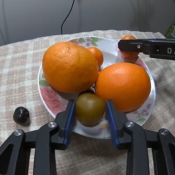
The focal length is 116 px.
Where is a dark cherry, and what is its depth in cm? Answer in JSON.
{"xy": [21, 115], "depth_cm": 11.9}
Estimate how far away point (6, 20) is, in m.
0.284
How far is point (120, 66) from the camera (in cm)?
13.6
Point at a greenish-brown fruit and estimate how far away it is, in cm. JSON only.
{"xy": [90, 111], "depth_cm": 10.8}
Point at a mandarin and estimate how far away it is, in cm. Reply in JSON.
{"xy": [130, 54], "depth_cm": 18.0}
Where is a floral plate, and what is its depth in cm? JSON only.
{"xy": [48, 98], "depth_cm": 13.1}
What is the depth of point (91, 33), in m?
0.287
